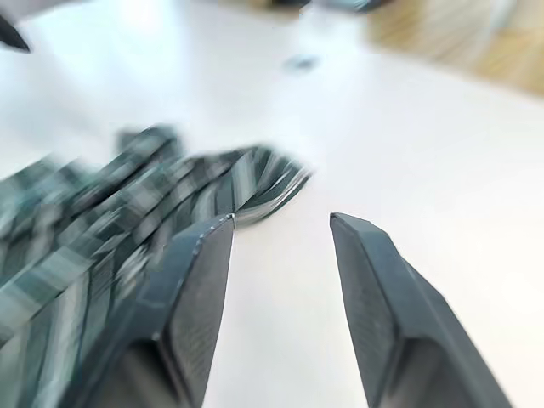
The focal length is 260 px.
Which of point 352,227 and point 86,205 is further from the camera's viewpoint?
point 86,205

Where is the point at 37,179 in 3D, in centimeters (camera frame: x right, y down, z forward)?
(-26.1, -3.8, 28.1)

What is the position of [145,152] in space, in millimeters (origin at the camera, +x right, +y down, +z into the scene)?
(-150, -72, 297)

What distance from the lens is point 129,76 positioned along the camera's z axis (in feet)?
1.48

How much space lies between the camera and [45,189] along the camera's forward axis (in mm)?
269

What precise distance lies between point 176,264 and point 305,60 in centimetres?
49.5

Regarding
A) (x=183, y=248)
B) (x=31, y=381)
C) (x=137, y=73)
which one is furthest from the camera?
(x=137, y=73)

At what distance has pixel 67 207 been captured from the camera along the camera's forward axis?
0.818ft

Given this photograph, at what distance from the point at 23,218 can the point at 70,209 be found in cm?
4.2

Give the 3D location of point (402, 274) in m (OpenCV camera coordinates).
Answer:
(0.030, 0.014, 0.062)

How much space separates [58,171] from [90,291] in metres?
0.17

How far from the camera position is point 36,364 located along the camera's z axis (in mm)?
178

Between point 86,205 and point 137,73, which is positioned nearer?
point 86,205

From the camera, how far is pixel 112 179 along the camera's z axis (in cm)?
27.0

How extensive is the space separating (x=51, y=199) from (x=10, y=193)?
0.06 meters

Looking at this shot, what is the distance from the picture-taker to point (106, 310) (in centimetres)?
19.6

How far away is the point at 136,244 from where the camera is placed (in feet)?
0.75

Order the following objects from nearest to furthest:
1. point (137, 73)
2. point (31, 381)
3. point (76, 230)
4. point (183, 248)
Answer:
point (183, 248), point (31, 381), point (76, 230), point (137, 73)

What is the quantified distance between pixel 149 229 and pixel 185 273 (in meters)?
0.20

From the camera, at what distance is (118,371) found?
0.05 meters

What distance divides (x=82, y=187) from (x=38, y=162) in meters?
0.10

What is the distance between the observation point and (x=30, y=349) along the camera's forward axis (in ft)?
0.60

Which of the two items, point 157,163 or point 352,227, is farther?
point 157,163
